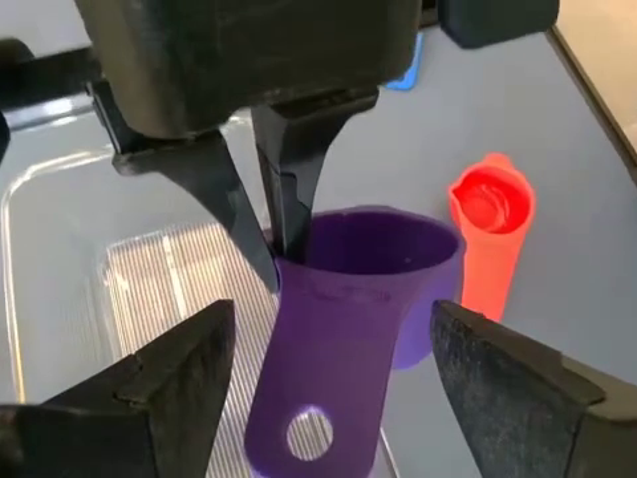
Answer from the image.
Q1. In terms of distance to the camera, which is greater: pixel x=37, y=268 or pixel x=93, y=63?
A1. pixel x=37, y=268

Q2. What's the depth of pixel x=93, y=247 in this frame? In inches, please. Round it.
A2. 13 inches

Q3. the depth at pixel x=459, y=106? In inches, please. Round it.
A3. 16 inches

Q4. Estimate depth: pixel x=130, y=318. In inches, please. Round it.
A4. 12 inches

